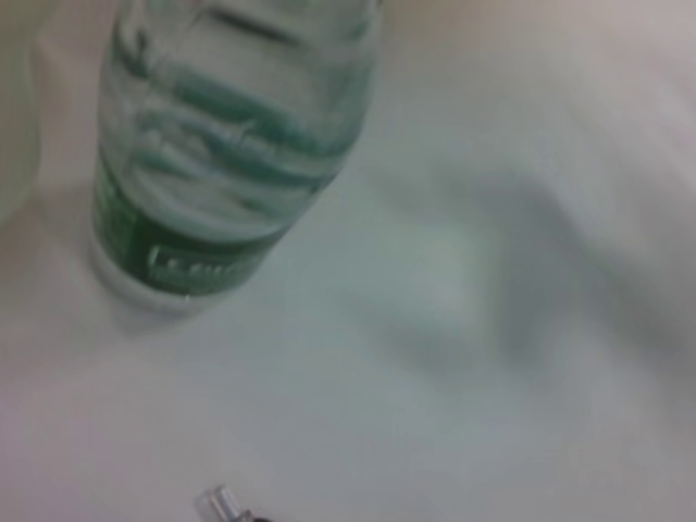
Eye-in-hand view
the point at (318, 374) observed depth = 25.2 cm
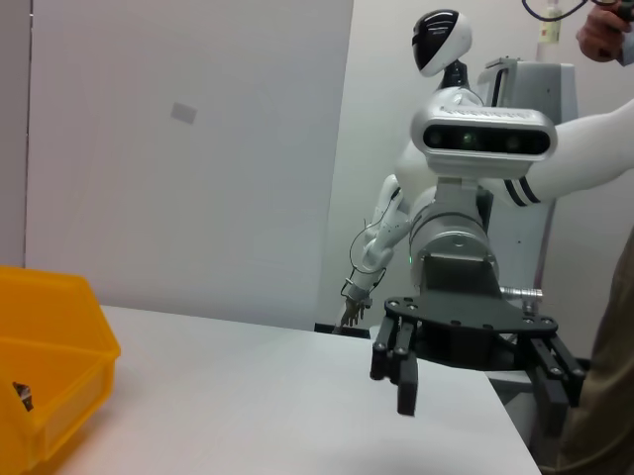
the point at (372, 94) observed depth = 243.2 cm
